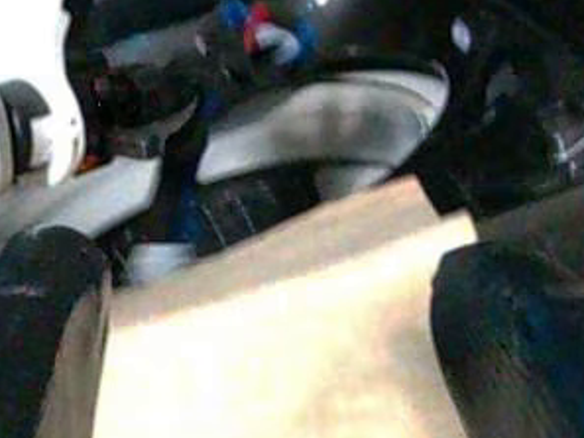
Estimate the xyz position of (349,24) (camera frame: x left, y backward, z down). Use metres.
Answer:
(-0.044, -0.623, -0.152)

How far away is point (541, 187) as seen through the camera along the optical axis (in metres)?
0.336

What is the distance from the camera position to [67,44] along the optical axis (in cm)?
35.5

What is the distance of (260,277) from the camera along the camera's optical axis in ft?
1.084

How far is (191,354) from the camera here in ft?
1.062

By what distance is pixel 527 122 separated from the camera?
38.6 centimetres

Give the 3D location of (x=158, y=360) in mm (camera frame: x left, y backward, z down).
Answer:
(55, -325, 58)

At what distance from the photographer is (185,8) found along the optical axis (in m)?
0.632

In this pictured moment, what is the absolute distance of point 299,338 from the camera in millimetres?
317

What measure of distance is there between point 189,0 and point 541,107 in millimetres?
334

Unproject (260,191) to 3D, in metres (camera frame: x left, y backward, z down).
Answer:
(0.030, -0.742, -0.026)

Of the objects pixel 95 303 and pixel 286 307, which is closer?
pixel 95 303

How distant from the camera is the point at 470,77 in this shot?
1.566 feet

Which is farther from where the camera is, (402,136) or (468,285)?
(402,136)

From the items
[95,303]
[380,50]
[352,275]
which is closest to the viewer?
[95,303]

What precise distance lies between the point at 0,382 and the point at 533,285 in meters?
0.054

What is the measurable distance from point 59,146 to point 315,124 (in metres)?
0.382

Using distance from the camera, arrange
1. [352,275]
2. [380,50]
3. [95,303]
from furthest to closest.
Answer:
[380,50] → [352,275] → [95,303]

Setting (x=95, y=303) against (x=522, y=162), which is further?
(x=522, y=162)

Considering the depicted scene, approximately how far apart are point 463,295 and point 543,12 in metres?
0.387

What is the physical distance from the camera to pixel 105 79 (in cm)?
39.5

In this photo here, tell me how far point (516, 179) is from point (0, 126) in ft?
0.718

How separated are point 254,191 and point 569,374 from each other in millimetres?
673
